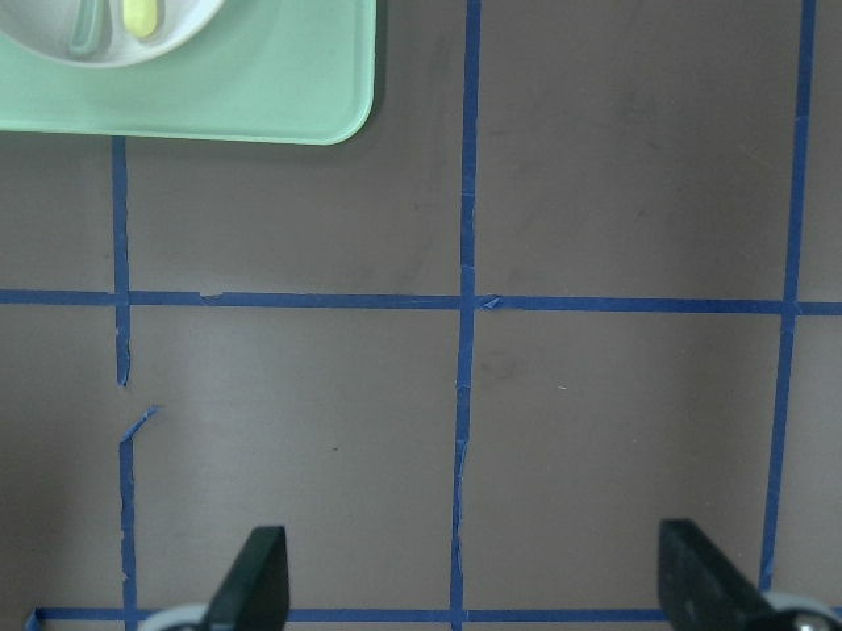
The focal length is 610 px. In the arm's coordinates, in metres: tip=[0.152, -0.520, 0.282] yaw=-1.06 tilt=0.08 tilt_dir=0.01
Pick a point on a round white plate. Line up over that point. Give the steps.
Round white plate: pixel (40, 25)
Spot straight below the gripper: (429, 384)
Error right in the picture ~ -0.257 m
Error up in the picture ~ 0.251 m
Picture right, in the arm's axes = (cos(yaw), sin(yaw)) = (cos(-1.06), sin(-1.06)) = (0.489, -0.872)
Picture up, in the arm's axes = (-sin(yaw), cos(yaw)) = (0.872, 0.489)
Move = error right * picture right + error up * picture up = -0.257 * (0.489, -0.872) + 0.251 * (0.872, 0.489) = (0.093, 0.347) m
Target = tip + move = (0.152, -0.520) + (0.093, 0.347) = (0.245, -0.173) m
Length of the move = sqrt(0.093**2 + 0.347**2) = 0.359 m
Lined up before moving (within 0.02 m)? 0.359 >= 0.02, so no
